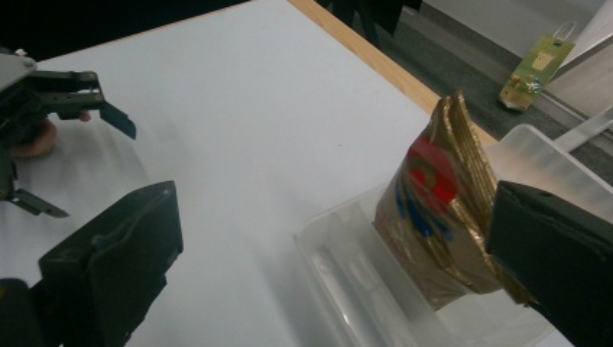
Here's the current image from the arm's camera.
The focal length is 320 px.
- Range to the point at <268, 127>?
- 15.5in, roughly.
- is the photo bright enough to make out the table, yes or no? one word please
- yes
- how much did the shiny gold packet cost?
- i can't tell what it cost from the photo.
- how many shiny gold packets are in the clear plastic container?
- there's one shiny gold packet in it.
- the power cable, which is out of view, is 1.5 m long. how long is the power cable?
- the power cable is 1.5 m long.
- Depth estimate for the packet at <434, 210>, please.
- The packet at <434, 210> sits about 6.6in away.
